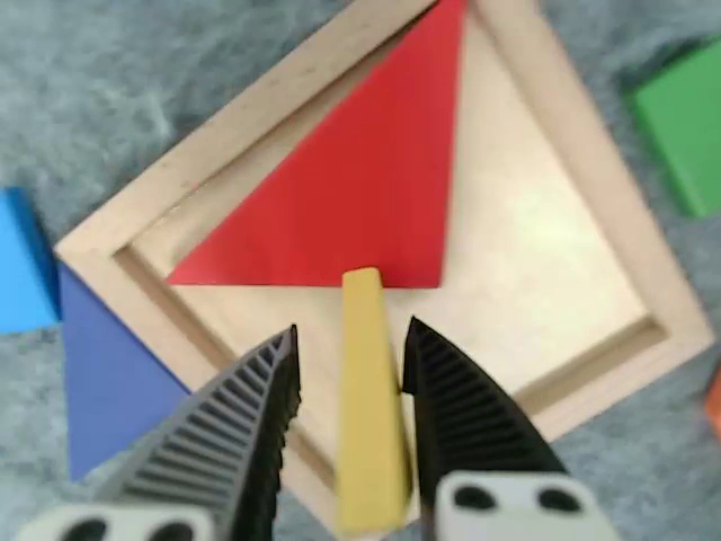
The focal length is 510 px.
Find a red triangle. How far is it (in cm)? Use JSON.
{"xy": [361, 193], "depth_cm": 11.9}
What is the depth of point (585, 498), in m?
0.072
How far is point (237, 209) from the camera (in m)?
0.121
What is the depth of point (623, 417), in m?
0.151
